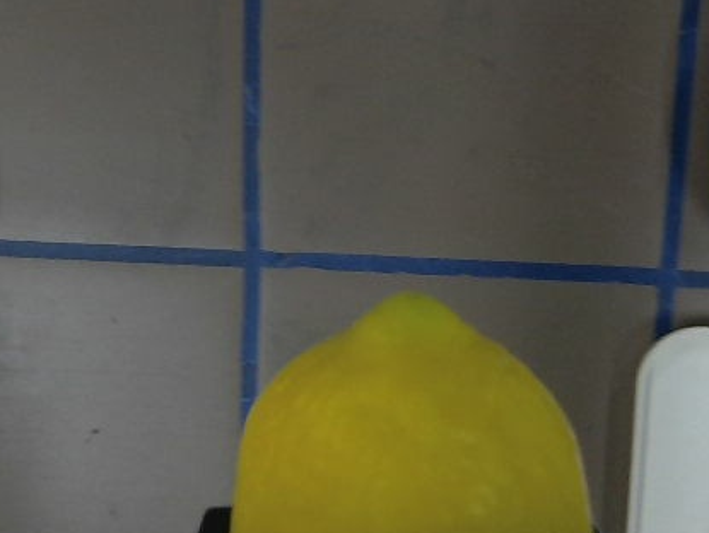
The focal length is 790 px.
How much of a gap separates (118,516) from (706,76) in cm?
42.3

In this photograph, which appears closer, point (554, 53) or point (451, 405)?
point (451, 405)

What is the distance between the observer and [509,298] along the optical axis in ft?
1.494

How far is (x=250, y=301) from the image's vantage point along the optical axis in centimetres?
45.8

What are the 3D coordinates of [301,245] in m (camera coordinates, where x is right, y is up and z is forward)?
(-0.030, 0.012, 0.452)

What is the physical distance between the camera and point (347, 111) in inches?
17.27

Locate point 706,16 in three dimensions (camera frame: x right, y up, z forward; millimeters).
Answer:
(188, 134, 428)

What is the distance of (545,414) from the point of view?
12.9 centimetres

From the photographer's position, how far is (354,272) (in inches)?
17.88

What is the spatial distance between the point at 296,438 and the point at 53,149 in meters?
0.371

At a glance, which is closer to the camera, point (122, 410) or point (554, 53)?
point (554, 53)

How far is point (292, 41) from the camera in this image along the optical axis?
0.432 metres

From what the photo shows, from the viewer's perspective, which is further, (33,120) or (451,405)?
(33,120)

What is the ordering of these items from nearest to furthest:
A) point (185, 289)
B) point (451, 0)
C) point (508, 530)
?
point (508, 530), point (451, 0), point (185, 289)

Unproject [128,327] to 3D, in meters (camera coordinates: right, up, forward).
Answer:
(-0.132, -0.036, 0.461)

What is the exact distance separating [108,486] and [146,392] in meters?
0.065

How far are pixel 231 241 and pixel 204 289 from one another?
0.107ft

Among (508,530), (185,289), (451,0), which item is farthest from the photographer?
(185,289)

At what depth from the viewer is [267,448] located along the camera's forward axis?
0.128m

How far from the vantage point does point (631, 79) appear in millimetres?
434

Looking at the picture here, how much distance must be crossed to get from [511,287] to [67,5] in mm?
293

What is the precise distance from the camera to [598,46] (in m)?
0.431
